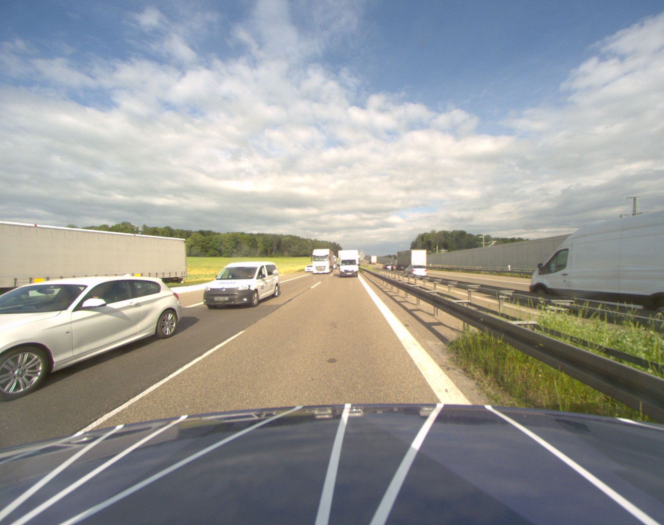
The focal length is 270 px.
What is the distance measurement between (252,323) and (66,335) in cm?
429

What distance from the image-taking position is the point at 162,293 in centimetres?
652

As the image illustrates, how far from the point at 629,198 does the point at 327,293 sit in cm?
5560

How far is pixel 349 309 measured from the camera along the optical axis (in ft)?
32.0

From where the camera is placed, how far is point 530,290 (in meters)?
15.0

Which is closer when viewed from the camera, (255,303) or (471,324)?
(471,324)

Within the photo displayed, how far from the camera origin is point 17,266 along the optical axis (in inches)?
566

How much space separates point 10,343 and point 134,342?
6.11ft

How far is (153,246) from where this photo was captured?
21.0 metres

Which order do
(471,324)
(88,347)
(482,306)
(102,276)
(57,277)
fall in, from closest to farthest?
(471,324)
(88,347)
(482,306)
(57,277)
(102,276)

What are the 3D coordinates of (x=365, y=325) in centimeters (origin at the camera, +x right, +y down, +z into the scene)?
(94, 170, 730)

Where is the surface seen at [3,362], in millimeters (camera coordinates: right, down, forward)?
(-3802, 1167, 3406)

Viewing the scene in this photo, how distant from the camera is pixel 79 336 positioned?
4.31 metres

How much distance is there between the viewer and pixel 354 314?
8.95 m

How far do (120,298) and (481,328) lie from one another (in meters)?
7.04

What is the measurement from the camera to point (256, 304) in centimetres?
1070

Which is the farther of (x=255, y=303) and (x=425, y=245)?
(x=425, y=245)

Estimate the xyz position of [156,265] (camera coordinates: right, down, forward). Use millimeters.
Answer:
(-12901, 249, 21196)

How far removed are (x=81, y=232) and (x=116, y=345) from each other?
53.9ft

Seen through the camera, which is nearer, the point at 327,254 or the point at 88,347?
the point at 88,347

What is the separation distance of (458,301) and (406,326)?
5.41 metres

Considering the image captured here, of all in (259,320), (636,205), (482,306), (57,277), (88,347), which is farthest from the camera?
(636,205)

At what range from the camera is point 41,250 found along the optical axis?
49.9 feet
